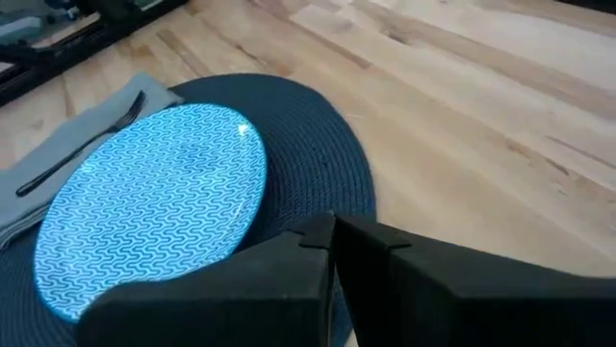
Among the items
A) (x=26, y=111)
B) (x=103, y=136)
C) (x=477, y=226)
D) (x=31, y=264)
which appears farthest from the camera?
(x=26, y=111)

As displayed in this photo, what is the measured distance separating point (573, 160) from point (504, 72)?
11.3 centimetres

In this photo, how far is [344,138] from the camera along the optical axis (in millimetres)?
303

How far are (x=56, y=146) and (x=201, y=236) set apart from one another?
27.3cm

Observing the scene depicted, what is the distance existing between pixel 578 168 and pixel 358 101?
196 mm

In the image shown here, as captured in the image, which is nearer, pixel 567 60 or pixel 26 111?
pixel 567 60

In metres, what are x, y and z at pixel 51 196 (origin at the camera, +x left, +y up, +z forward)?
(0.275, -0.022, 0.331)

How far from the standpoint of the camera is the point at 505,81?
307 millimetres

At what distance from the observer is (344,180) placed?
10.80 inches

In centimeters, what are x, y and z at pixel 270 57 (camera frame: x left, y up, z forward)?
(5.0, 15.3, 40.7)

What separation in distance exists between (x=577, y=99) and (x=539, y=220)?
5.25 inches

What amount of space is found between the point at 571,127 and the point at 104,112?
0.51 meters

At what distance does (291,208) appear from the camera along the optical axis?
0.27 metres

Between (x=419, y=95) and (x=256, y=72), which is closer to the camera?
(x=419, y=95)

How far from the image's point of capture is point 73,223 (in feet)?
0.96

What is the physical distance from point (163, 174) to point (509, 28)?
0.40 metres

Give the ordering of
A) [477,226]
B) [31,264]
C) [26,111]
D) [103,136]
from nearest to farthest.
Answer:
[477,226] < [31,264] < [103,136] < [26,111]

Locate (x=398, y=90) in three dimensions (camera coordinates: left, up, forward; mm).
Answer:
(-93, 90, 330)

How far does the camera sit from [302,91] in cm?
35.5

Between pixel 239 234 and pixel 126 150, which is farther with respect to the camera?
pixel 126 150

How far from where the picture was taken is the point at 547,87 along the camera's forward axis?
0.29 metres

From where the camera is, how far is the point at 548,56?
313 millimetres

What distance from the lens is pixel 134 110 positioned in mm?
387
